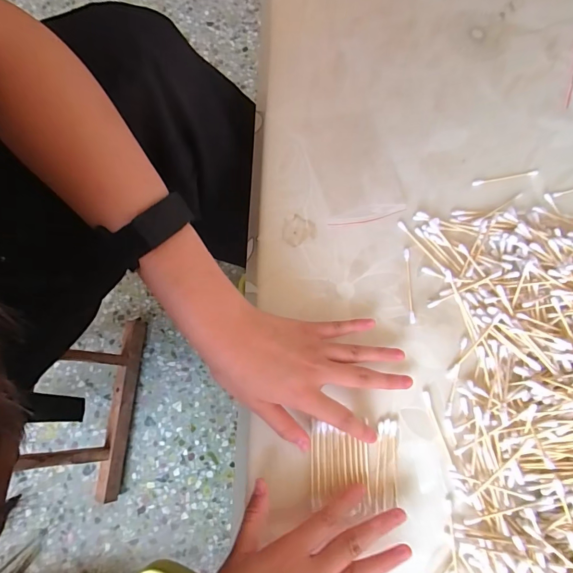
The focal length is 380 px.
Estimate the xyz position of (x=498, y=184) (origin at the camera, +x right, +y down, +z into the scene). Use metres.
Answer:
(0.209, -0.101, 0.374)

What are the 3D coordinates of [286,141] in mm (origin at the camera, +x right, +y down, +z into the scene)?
(0, -144, 377)

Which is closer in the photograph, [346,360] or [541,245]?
[346,360]

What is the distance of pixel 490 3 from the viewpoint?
0.425 m

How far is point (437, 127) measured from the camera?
389 millimetres

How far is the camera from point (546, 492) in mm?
294

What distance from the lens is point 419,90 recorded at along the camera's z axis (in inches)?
15.66

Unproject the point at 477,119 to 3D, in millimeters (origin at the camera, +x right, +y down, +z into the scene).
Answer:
(198, -173, 393)

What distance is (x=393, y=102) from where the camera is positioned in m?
0.392

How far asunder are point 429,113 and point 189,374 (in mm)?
575

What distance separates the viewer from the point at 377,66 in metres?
0.404

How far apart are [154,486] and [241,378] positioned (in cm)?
52.3

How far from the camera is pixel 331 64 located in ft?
1.328

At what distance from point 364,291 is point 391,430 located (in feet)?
0.392

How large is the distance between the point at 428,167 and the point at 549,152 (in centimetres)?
13.2

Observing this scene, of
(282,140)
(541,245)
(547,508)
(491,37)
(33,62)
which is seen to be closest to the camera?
(33,62)

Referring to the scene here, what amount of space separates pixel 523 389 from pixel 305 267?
0.208 metres

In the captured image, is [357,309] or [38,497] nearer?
[357,309]

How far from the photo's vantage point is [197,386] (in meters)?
0.708

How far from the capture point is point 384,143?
0.381 metres

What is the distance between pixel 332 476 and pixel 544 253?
0.861 feet

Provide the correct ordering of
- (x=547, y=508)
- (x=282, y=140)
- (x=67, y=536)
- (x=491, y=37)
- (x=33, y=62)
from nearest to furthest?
1. (x=33, y=62)
2. (x=547, y=508)
3. (x=282, y=140)
4. (x=491, y=37)
5. (x=67, y=536)

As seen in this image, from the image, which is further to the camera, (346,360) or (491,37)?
(491,37)
